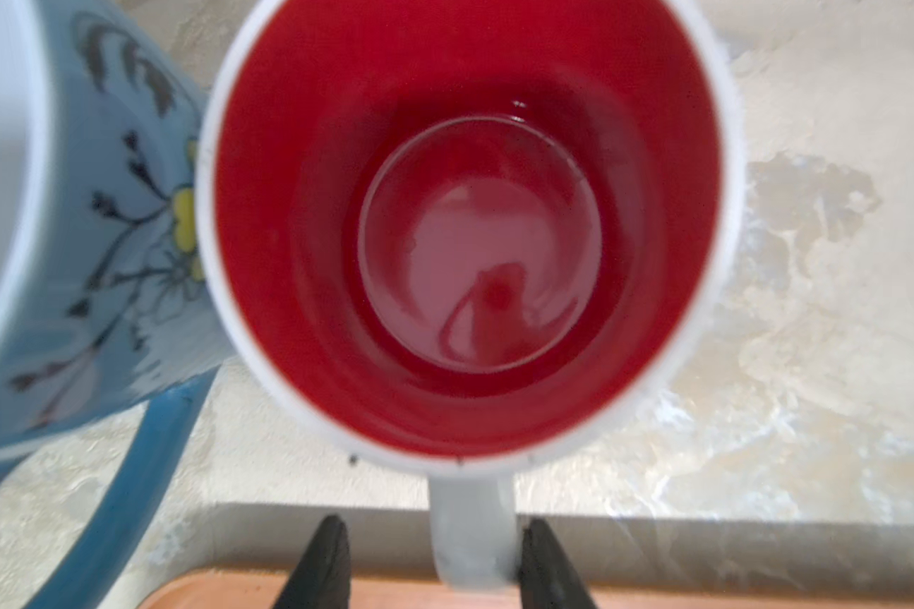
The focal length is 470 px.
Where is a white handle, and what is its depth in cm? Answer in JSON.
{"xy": [471, 543], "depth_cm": 8.3}
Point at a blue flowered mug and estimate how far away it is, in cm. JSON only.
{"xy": [114, 219], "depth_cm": 6.4}
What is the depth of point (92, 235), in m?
0.06
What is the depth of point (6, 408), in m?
0.06
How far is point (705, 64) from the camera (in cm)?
6.8
